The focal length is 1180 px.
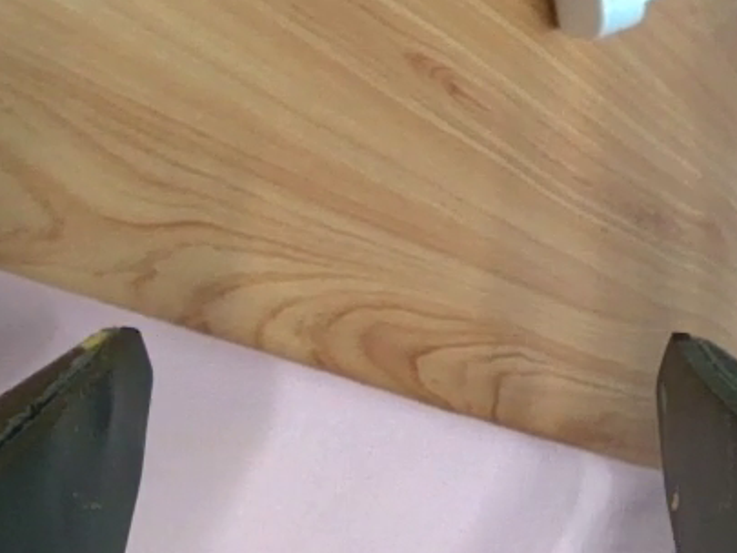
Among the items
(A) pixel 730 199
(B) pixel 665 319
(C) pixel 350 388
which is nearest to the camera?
(C) pixel 350 388

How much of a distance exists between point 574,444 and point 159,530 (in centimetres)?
17.0

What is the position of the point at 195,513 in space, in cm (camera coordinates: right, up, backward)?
(-2.9, -4.0, -20.5)

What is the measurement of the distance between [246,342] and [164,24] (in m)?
0.059

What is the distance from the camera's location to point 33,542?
0.108 m

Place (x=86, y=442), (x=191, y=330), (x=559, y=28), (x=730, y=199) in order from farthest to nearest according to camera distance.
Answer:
(x=730, y=199) → (x=559, y=28) → (x=191, y=330) → (x=86, y=442)

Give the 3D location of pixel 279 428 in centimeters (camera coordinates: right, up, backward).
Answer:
(-1.7, -2.8, -22.5)

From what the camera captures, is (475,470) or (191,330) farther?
(475,470)

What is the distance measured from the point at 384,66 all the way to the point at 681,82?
0.674ft

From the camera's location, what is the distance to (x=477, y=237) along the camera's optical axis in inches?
11.52

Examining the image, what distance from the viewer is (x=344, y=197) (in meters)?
0.245

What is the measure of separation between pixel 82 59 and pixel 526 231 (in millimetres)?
160

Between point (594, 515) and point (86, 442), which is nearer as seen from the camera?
point (86, 442)

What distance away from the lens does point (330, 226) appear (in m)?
0.241

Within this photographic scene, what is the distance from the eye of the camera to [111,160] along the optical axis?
0.190 meters

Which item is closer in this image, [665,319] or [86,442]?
[86,442]

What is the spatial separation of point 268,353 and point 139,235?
3.9 centimetres

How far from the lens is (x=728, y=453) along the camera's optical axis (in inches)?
4.69

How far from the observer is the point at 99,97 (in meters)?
0.188

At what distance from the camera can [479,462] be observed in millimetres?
291

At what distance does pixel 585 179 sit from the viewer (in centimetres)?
35.0

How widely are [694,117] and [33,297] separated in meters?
0.321

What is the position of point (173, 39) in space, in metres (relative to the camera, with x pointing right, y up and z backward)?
(-0.033, 0.041, -0.203)
